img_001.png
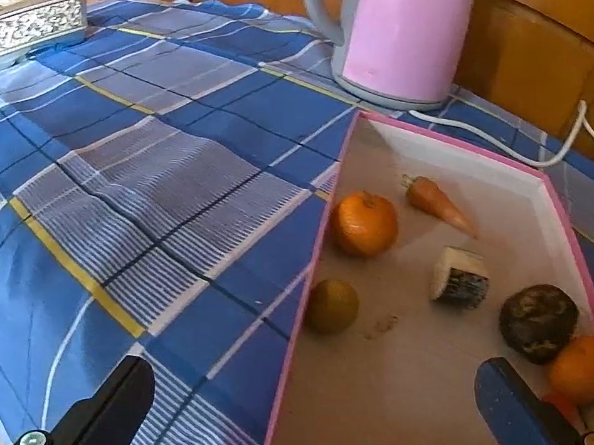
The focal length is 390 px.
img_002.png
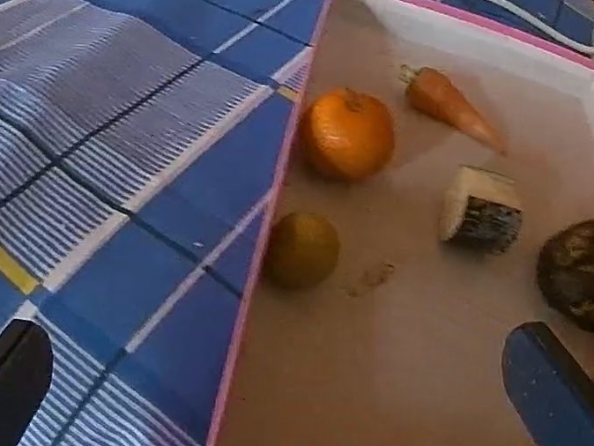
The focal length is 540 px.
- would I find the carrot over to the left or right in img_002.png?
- right
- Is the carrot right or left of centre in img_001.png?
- right
